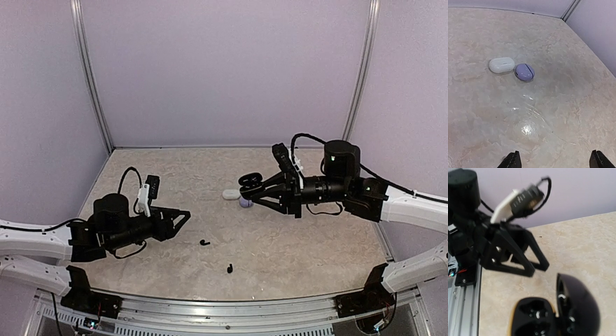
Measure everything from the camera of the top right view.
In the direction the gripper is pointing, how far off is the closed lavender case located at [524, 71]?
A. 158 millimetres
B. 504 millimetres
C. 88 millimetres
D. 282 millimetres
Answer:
D
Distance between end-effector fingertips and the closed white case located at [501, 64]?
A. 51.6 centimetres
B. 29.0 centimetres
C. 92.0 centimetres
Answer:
B
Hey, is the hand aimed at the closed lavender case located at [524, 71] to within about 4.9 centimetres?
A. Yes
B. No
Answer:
B
